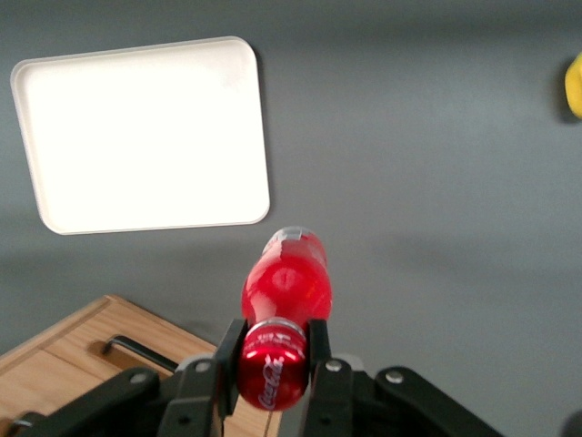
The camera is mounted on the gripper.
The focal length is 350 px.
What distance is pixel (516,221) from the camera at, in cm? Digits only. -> 52.4
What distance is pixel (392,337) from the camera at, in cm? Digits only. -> 57.3
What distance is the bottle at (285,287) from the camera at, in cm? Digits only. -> 16.9
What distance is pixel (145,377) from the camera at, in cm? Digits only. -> 10.4
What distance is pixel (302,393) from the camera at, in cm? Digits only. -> 12.7
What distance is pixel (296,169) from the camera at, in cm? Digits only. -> 53.2
